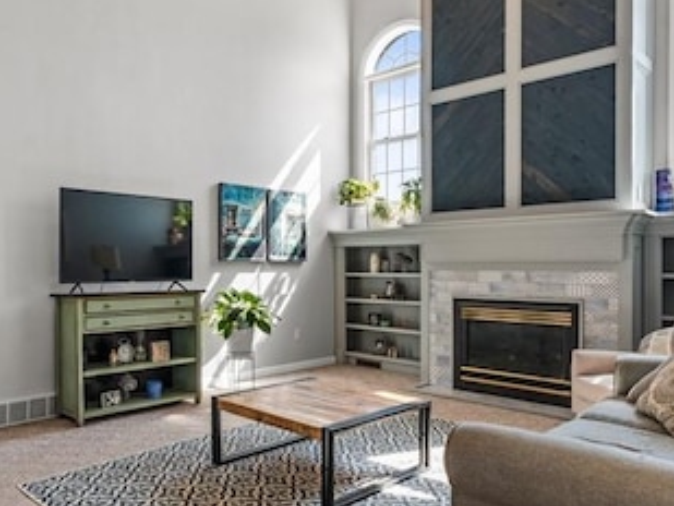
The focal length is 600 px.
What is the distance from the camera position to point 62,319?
4.13 m

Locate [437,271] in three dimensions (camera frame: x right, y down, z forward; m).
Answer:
(0.85, 0.18, 5.74)

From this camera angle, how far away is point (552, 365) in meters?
5.10

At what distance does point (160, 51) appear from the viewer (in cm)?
500

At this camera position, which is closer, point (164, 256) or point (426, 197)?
point (164, 256)

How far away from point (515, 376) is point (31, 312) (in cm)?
387

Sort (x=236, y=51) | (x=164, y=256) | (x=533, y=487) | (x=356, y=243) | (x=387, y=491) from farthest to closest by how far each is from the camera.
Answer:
(x=356, y=243)
(x=236, y=51)
(x=164, y=256)
(x=387, y=491)
(x=533, y=487)

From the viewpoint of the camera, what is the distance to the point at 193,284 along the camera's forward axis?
5.24 meters

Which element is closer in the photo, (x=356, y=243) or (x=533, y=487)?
(x=533, y=487)

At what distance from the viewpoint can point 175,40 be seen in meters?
5.13

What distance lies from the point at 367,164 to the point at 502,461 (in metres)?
5.59

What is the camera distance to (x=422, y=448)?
11.1 ft

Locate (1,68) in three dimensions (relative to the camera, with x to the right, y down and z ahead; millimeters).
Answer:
(-2352, -1296, 3874)

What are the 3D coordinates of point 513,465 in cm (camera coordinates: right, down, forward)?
(46, 58, 172)

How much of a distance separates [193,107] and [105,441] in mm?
3024

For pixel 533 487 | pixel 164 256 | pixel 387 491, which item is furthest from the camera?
pixel 164 256

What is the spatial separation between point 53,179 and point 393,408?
115 inches

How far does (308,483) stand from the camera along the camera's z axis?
3.10m

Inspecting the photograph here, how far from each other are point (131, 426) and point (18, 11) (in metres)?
3.07

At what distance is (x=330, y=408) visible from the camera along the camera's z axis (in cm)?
323

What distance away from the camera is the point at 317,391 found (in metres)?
3.62

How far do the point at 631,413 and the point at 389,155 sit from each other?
457 centimetres
